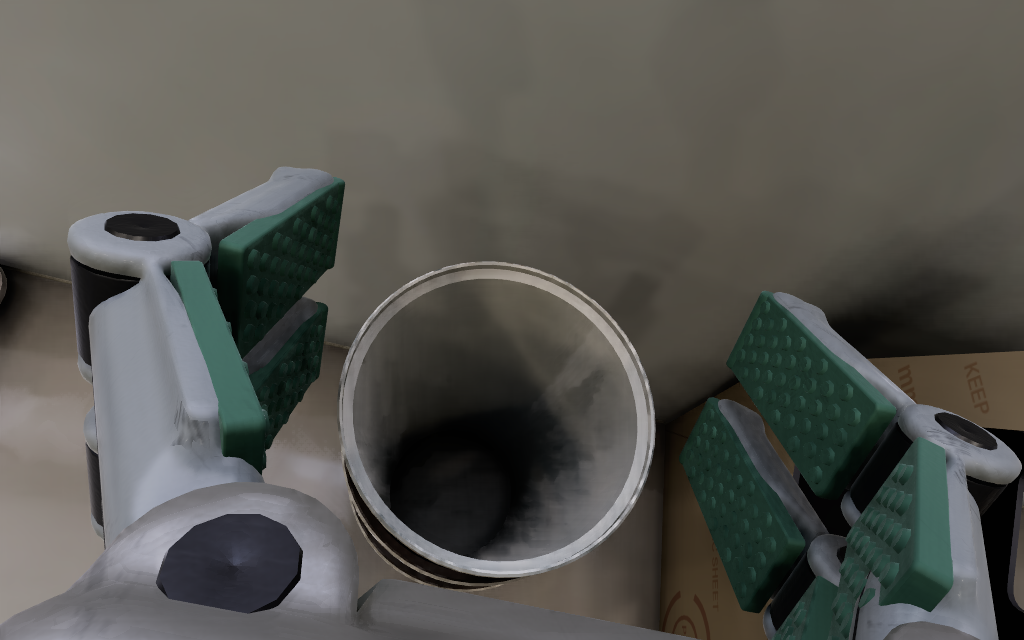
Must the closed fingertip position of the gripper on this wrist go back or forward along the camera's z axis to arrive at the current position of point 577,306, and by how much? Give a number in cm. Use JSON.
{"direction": "forward", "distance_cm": 4.6}

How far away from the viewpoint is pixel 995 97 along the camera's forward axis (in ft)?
0.496

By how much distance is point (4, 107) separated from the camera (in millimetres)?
218

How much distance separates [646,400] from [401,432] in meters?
0.115

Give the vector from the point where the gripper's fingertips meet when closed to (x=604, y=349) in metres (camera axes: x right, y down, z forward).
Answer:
(0.024, 0.002, 0.046)

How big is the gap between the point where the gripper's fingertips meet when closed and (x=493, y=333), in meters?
0.071

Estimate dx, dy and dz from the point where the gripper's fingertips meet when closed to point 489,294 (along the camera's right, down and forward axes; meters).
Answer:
(-0.011, -0.015, 0.051)

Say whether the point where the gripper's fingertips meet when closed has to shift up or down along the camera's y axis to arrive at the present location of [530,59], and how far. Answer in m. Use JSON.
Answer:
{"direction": "up", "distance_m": 0.081}

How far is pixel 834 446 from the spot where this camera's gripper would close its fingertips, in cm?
6.2

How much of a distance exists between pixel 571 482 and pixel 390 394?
0.069 meters

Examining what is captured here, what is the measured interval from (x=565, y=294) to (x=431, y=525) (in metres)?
0.134

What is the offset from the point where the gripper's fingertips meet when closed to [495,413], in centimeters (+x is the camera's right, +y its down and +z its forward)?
(-1.1, 3.4, 11.9)

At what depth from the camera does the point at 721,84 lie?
161 millimetres

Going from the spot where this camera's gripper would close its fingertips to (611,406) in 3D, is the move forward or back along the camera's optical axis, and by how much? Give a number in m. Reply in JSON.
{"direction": "forward", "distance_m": 0.048}

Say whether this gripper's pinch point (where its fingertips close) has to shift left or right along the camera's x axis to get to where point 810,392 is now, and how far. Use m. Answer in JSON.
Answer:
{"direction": "right", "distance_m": 0.051}

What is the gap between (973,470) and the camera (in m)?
0.080

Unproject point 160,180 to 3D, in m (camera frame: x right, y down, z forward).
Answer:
(-0.149, -0.059, 0.242)

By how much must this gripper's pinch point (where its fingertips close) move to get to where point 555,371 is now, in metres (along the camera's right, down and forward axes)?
(0.011, 0.012, 0.072)

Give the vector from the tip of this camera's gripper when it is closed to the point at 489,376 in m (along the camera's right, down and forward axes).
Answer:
(-0.013, 0.016, 0.096)

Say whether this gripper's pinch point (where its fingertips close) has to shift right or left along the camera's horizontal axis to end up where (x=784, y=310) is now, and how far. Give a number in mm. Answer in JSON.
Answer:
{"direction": "right", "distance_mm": 53}
